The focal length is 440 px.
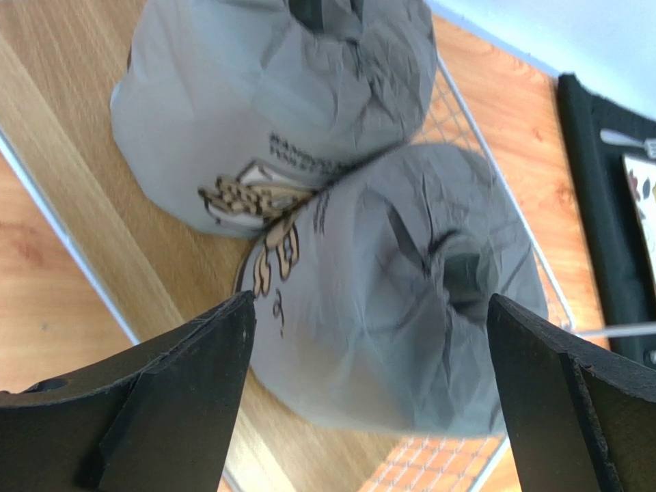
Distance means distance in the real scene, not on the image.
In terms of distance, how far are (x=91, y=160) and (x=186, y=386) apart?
152 mm

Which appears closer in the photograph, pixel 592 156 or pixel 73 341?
pixel 73 341

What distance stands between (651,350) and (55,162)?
55.1 cm

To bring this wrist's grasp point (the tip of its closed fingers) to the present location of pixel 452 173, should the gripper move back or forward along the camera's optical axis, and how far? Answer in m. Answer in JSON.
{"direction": "forward", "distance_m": 0.019}

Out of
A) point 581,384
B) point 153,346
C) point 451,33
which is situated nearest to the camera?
point 581,384

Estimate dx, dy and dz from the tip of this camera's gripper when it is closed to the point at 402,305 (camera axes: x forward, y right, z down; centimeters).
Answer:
(-0.8, 0.9, -0.1)

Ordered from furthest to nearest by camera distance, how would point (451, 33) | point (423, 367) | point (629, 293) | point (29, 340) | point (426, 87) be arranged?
point (629, 293) → point (451, 33) → point (29, 340) → point (426, 87) → point (423, 367)

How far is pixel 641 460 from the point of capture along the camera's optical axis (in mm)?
60

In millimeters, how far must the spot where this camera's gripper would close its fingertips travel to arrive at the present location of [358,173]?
46

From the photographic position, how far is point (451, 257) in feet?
0.526

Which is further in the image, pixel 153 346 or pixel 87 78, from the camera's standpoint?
pixel 87 78

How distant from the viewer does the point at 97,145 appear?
0.696 feet

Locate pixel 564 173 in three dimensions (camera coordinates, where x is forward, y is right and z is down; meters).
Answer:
(0.456, 0.256, -0.078)

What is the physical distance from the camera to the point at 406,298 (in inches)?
5.56

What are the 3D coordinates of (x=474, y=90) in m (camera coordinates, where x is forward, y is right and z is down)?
(0.402, 0.137, -0.145)

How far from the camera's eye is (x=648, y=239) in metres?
0.486

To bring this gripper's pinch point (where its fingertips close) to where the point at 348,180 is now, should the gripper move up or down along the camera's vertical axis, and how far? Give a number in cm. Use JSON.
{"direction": "up", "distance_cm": 4.4}

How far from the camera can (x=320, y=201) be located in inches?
6.51

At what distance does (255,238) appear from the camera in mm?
235

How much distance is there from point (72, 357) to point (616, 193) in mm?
542

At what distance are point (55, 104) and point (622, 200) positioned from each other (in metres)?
0.547

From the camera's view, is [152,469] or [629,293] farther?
[629,293]

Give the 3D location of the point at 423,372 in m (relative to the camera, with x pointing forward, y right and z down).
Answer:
(0.138, 0.030, 0.040)

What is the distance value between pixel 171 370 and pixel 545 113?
49.1cm

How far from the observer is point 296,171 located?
15.9 cm

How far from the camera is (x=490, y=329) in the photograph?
14.1 cm

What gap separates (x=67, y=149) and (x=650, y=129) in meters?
0.706
